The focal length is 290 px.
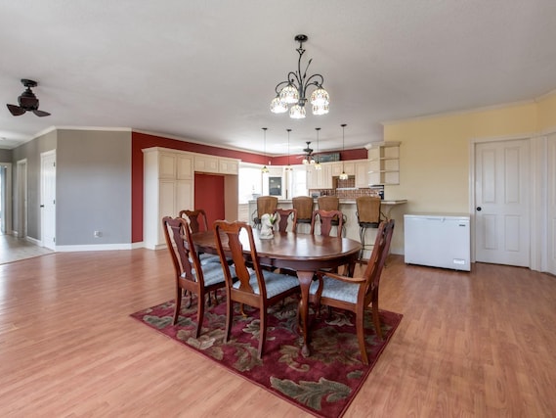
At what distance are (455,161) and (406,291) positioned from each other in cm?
258

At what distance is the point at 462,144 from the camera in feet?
14.6

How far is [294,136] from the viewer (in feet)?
22.0

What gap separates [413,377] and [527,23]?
9.16 ft

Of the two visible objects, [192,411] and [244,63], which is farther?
[244,63]

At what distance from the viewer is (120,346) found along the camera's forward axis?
2.17m

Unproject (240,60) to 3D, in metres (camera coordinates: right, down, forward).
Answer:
(-0.37, -1.49, 2.89)

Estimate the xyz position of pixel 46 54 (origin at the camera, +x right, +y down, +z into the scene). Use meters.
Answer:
(-2.20, -1.48, 2.83)

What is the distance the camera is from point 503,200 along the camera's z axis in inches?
165

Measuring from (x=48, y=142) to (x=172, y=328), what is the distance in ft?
19.1

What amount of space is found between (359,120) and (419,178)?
1.50m

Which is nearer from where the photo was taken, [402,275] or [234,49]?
[234,49]

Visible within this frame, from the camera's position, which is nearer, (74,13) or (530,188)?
(74,13)

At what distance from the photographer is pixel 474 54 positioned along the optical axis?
268 cm

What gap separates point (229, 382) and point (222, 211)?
655cm

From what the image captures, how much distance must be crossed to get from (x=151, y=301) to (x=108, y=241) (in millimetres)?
3597

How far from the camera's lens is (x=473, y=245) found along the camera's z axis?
4.42 meters

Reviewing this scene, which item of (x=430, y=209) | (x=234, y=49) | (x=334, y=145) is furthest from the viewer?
(x=334, y=145)

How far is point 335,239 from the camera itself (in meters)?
2.65

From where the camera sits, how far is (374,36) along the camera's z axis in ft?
7.90

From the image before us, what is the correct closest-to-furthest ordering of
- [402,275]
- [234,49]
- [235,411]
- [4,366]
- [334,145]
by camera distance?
[235,411] < [4,366] < [234,49] < [402,275] < [334,145]

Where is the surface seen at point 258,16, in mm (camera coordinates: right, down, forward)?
(-143, -1457, 2173)

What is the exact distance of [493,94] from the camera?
3.72 m
